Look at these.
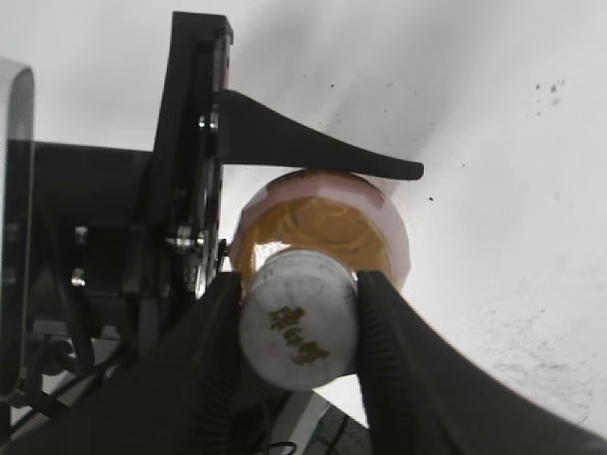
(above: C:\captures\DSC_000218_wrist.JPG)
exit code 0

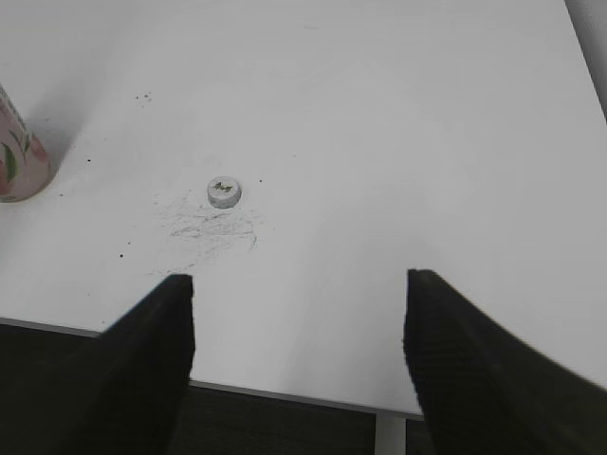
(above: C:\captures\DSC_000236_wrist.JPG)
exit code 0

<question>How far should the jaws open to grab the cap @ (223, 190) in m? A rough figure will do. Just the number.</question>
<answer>0.03</answer>
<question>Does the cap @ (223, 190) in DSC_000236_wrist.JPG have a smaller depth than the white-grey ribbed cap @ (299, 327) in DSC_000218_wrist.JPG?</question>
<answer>No</answer>
